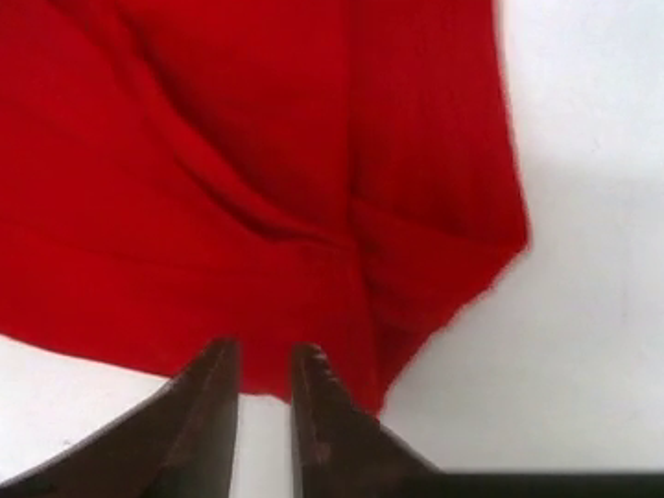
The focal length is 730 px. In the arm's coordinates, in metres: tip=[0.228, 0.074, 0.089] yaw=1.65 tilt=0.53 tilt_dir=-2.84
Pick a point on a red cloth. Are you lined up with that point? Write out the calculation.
Red cloth: pixel (109, 93)
Going straight down, the gripper lands at: (303, 246)
Gap right in the image: about -0.057 m
Gap up in the image: about 0.044 m
Image right, in the arm's axes = (cos(yaw), sin(yaw)) = (cos(1.65), sin(1.65)) = (-0.079, 0.997)
Image up, in the arm's axes = (-sin(yaw), cos(yaw)) = (-0.997, -0.079)
Move = gap right * image right + gap up * image up = -0.057 * (-0.079, 0.997) + 0.044 * (-0.997, -0.079) = (-0.039, -0.060) m
Target = tip + move = (0.228, 0.074) + (-0.039, -0.060) = (0.189, 0.014) m
Distance to move = sqrt((-0.039)^2 + (-0.060)^2) = 0.072 m
Lined up (within 0.02 m)? 0.072 >= 0.02, so no
